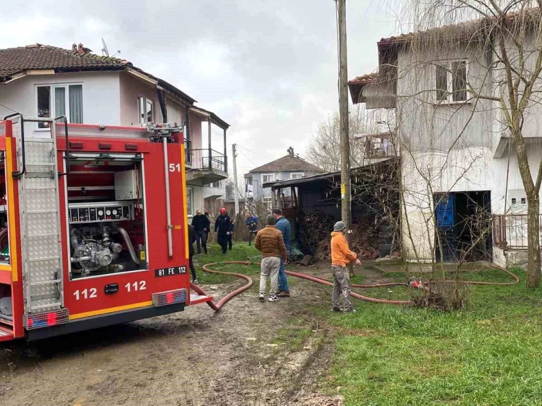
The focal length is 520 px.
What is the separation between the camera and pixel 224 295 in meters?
11.2

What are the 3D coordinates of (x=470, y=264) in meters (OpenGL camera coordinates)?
(5.11, -1.57, -13.19)

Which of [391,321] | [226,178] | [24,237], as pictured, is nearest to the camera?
[24,237]

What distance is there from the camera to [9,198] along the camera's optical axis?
6.05 metres

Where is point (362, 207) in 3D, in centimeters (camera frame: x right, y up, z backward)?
(318, -15, -1789)

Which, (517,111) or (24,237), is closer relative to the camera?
(24,237)

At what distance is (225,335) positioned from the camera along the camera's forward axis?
7653 mm

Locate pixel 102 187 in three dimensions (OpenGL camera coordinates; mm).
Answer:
(-2483, 231, -7729)

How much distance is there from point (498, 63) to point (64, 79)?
46.4 ft

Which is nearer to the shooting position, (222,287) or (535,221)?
(535,221)

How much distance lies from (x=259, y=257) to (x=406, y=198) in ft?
18.0

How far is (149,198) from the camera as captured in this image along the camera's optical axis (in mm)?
7258

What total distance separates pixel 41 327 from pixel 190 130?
69.1ft

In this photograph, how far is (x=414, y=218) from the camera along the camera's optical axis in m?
14.6

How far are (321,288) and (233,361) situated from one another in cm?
554

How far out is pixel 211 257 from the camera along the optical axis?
18.5 meters

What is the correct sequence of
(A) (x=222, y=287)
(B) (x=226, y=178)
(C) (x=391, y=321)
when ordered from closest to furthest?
(C) (x=391, y=321), (A) (x=222, y=287), (B) (x=226, y=178)

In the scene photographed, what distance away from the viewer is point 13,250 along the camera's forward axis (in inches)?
237

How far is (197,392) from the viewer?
5346 mm

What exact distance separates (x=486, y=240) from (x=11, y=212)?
12770 millimetres

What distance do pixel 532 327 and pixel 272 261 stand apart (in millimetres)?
4758

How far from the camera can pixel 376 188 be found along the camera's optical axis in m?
12.7

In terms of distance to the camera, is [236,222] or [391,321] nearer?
[391,321]
